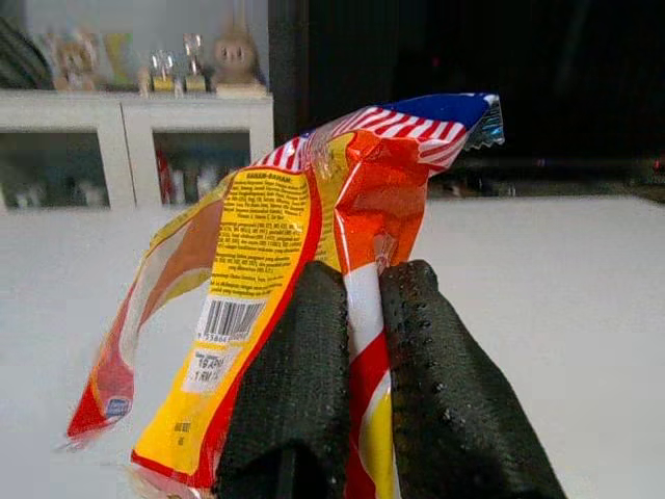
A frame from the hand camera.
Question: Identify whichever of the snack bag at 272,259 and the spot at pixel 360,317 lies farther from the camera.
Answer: The snack bag at 272,259.

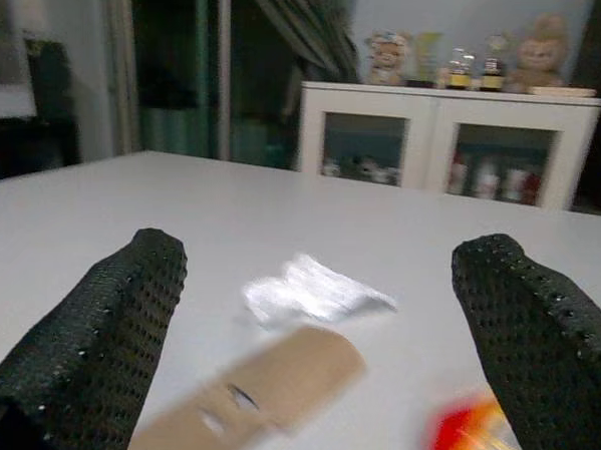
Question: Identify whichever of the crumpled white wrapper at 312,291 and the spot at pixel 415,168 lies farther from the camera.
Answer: The spot at pixel 415,168.

